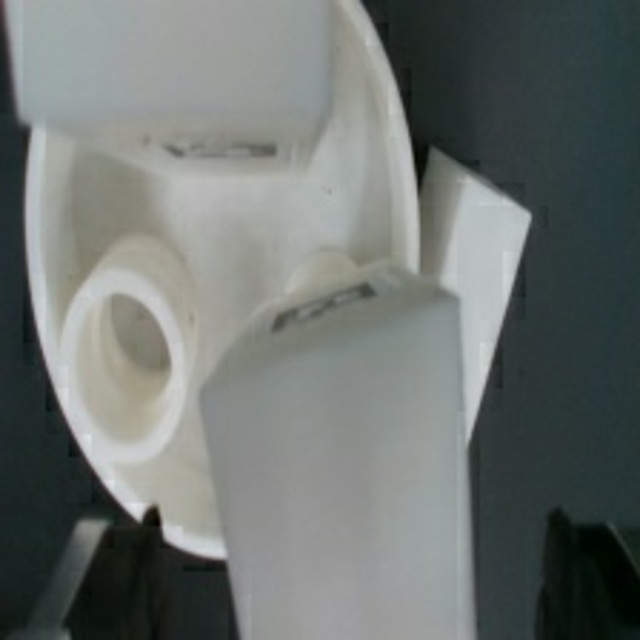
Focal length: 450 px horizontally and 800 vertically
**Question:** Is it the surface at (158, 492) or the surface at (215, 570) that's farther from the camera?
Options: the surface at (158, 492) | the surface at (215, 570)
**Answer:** the surface at (215, 570)

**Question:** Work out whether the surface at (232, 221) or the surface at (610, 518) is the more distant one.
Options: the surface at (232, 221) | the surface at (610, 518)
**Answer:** the surface at (610, 518)

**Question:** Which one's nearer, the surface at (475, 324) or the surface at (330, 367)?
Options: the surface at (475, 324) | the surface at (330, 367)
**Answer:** the surface at (330, 367)

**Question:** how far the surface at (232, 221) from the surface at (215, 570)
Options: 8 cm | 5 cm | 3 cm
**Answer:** 8 cm

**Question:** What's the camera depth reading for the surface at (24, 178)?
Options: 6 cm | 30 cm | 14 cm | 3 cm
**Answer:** 14 cm

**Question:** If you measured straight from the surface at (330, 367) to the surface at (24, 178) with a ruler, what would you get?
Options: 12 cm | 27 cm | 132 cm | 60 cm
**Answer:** 12 cm

